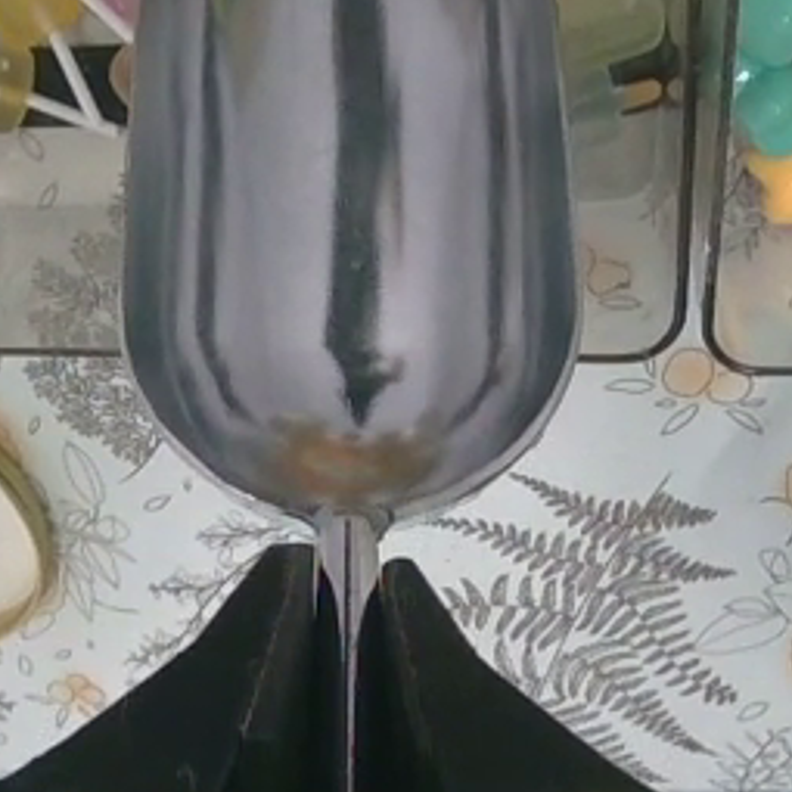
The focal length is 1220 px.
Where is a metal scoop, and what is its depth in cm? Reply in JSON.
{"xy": [352, 246], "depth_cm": 11.2}
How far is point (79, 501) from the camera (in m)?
0.33
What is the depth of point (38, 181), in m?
0.27
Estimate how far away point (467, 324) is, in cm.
11.4
